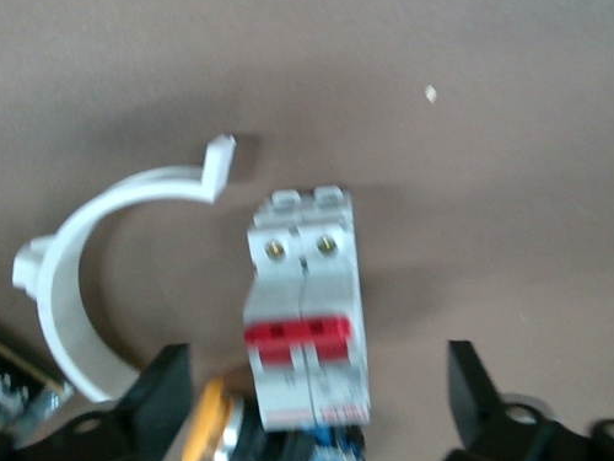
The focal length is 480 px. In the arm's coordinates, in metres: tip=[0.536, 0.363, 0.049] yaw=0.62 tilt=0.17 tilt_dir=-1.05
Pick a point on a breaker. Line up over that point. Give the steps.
Breaker: at (305, 307)
Where the gripper would land: (319, 354)
Error right in the picture ≈ -0.003 m
Error up in the picture ≈ 0.025 m
Picture right, in the arm's axes = (cos(yaw), sin(yaw)) = (cos(0.62), sin(0.62)) = (0.814, 0.581)
Picture up, in the arm's axes = (-sin(yaw), cos(yaw)) = (-0.581, 0.814)
Move = error right * picture right + error up * picture up = -0.003 * (0.814, 0.581) + 0.025 * (-0.581, 0.814) = (-0.017, 0.019) m
New position = tip + move = (0.536, 0.363) + (-0.017, 0.019) = (0.519, 0.382) m
Length of the move = sqrt((-0.017)^2 + 0.019^2) = 0.025 m
Lined up already (within 0.02 m)? 0.025 >= 0.02, so no
